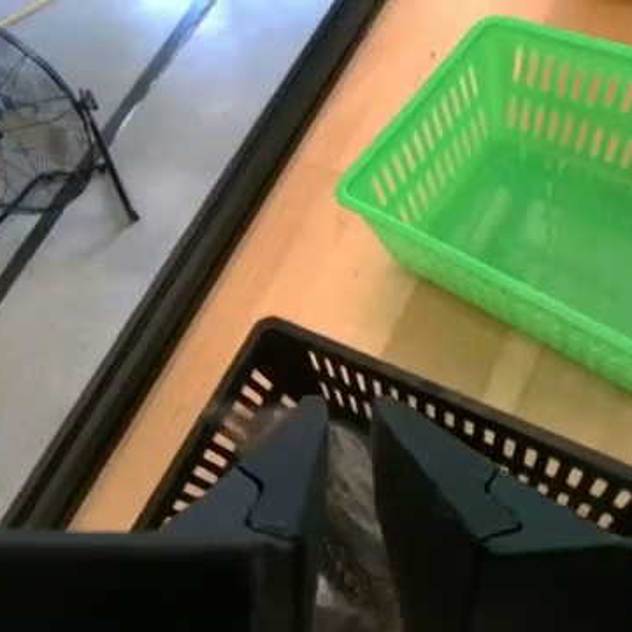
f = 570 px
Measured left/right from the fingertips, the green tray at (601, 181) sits thirteen centimetres right.
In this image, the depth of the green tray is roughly twenty-six centimetres.
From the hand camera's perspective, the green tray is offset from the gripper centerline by three centimetres up.
